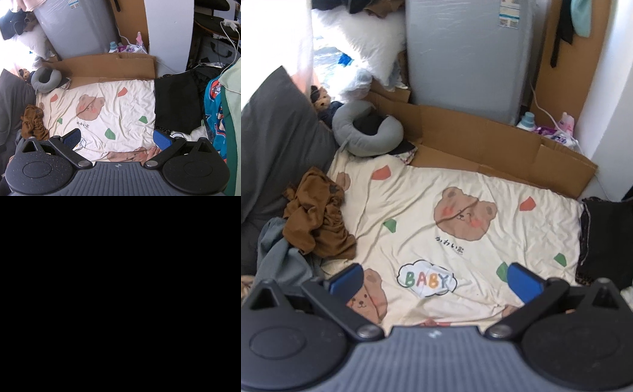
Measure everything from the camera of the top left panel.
- Is the grey neck pillow near (45, 81) set back farther from the camera than the folded black garment near (176, 104)?
- yep
- The cream bear-print bedspread near (104, 106): less than 30 centimeters from camera?
- nope
- If I drew a straight line from the spot at pixel (108, 109) to the teal printed fabric near (214, 112), how long would it be, in cm? Tell me briefly.
- They're about 63.8 centimeters apart.
- What's the camera depth reading for the crumpled brown garment near (34, 121), in cm? Tell me briefly.
- The crumpled brown garment near (34, 121) sits about 68.9 centimeters away.
- I'm trying to figure out how much farther back the spot at pixel (108, 109) is than the teal printed fabric near (214, 112). Any idea, in cm? Tell me briefly.
- Estimated 29.9 centimeters.
